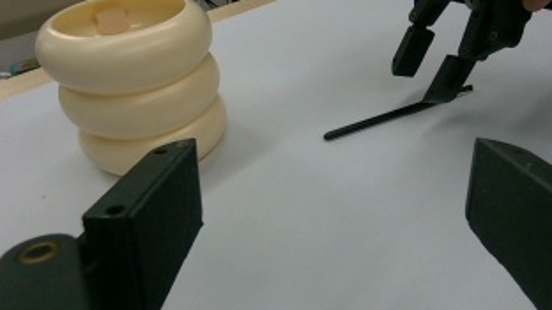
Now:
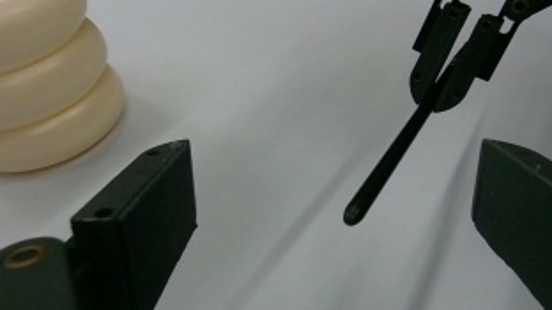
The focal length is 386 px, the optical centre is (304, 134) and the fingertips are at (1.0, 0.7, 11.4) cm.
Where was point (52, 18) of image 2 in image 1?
[186, 50]
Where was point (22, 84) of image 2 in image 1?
[150, 103]
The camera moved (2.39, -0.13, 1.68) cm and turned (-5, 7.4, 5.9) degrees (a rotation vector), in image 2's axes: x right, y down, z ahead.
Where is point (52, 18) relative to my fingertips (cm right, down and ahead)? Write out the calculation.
In image 1: (186, 50)
Lens distortion: small
Without the rotation = (186, 50) rotated by (5, -7.4, -5.9) degrees = (115, 25)
Disparity in x = 115 - 52 = 63 px
Pixels from centre = 115 - 304 = -189 px
Depth = (focal length * move right - pixels from centre * move ahead) / disparity = (386 * 2.39 - (-189) * 1.68) / 63 = (922.54 - (-317.52)) / 63 = 1240.06 / 63 = 19.7 cm
Right of the camera: about -13.1 cm
Down from the camera: about -6.0 cm
From the fingertips = (right, down, depth) - fingertips = (-13.1, -6.0, 19.7) - (1.0, 0.7, 11.4) = (-14.1, -6.7, 8.3) cm
Between the fingers? no
